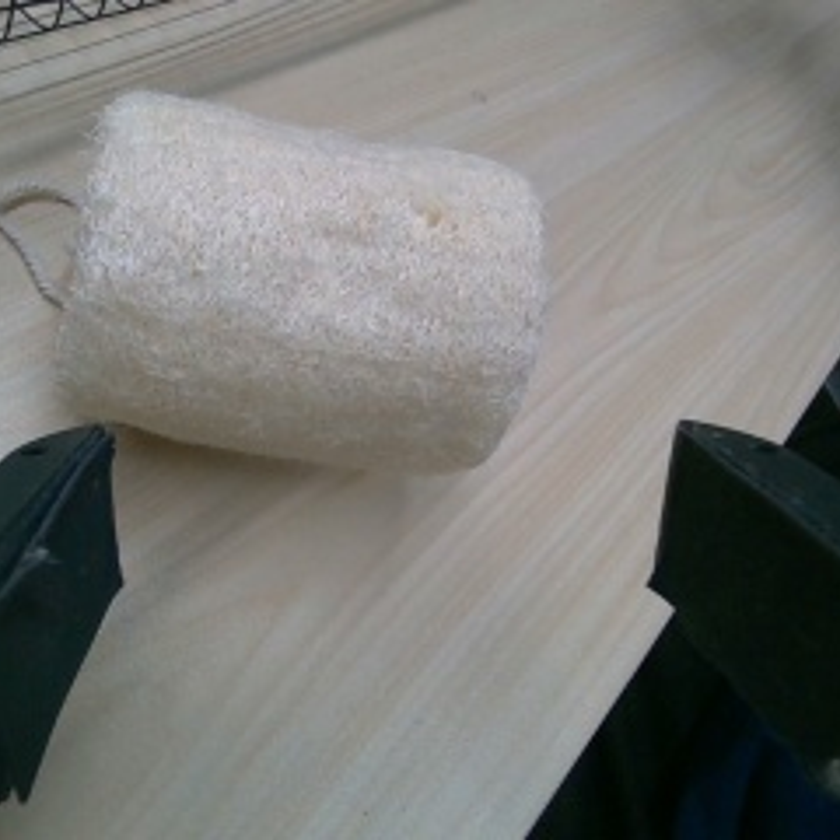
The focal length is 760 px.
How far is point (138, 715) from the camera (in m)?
0.138
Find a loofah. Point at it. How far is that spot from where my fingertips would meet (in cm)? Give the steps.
Where the fingertips would meet: pixel (380, 470), depth ≈ 11.4 cm
Loofah: pixel (302, 295), depth ≈ 12.7 cm
Ahead = object depth - fingertip depth = 12.7 - 11.4 = 1.3 cm
Right of the fingertips ≈ -1.2 cm
Down from the fingertips ≈ -2.8 cm
Total distance = sqrt(ahead^2 + right^2 + down^2) = sqrt(1.3^2 + (-1.2)^2 + (-2.8)^2) = 3.3 cm
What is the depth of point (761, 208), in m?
0.302
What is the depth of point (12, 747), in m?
0.069
